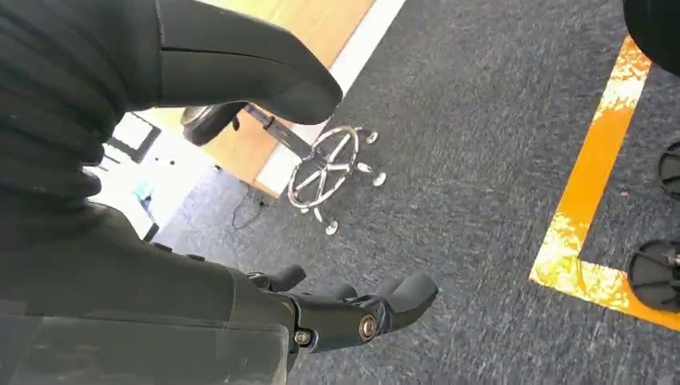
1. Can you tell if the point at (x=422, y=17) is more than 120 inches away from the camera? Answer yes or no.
no
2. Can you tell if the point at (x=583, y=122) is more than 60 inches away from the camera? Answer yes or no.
no
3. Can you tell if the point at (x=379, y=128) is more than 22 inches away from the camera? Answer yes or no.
yes
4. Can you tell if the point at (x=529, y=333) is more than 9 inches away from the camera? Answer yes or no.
yes
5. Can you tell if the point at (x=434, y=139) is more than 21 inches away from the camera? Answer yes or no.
yes
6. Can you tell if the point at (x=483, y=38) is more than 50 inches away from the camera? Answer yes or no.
no
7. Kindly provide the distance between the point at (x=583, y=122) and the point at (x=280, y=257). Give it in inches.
35.4
